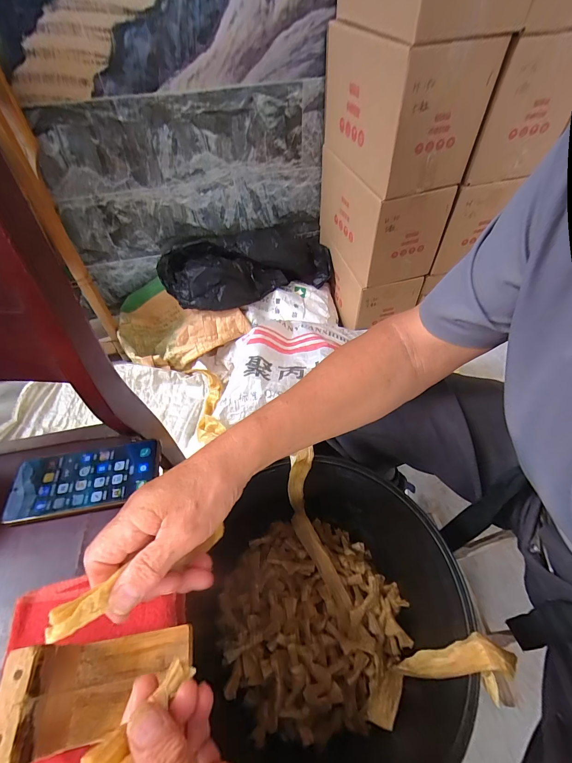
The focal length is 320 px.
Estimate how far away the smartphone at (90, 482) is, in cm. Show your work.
Opposite edges: (8, 494), (159, 468)
Real size across the line of sight ≈ 17.9 cm
Size in pixels = sqrt((159 - 8)^2 + (494 - 468)^2) = 153 px
Depth = focal length * real size / size in pixels = 320 * 17.9 / 153 = 37.4 cm
